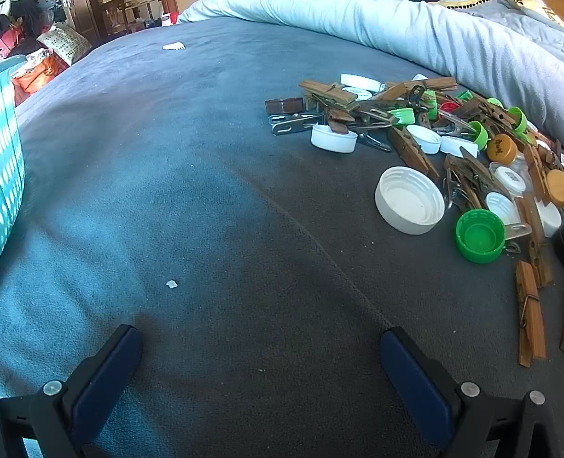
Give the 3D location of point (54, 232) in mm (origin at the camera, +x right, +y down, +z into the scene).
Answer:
(-142, 0, 134)

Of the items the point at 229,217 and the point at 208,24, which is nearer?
the point at 229,217

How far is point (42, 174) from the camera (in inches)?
7.30

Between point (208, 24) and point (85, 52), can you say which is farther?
point (85, 52)

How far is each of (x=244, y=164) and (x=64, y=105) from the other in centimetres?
39.0

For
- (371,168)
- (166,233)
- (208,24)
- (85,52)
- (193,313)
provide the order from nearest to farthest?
1. (193,313)
2. (166,233)
3. (371,168)
4. (208,24)
5. (85,52)

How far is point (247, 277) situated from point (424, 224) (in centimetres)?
9.0

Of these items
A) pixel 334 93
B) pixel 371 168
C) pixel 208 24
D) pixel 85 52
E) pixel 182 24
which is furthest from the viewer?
pixel 85 52

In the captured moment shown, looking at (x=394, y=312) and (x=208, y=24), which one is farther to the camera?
(x=208, y=24)

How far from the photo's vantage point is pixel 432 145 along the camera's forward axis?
18.1 centimetres

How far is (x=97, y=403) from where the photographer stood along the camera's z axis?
0.188ft

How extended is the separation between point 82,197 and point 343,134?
0.180 meters

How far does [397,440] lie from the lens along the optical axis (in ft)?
0.233

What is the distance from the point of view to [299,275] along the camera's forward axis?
11.6 cm

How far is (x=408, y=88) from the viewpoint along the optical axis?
0.748ft

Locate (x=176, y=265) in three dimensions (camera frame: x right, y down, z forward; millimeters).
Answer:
(-47, 16, 119)

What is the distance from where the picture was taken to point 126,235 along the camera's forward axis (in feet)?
0.431

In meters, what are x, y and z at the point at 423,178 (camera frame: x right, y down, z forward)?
(0.081, -0.030, 0.144)

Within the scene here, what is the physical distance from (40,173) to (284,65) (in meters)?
0.309

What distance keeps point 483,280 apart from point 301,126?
0.156 meters

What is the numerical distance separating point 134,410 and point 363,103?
237mm

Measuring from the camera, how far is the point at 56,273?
114 millimetres

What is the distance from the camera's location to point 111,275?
115mm
